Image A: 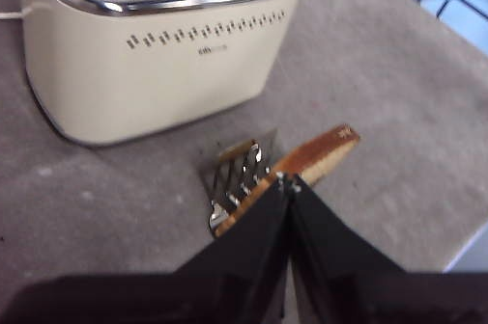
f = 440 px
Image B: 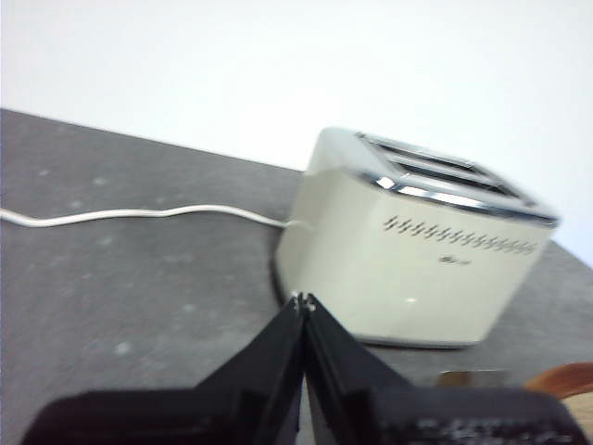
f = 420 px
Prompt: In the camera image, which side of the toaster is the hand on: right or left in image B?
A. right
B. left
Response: B

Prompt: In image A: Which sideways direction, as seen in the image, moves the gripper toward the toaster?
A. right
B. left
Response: B

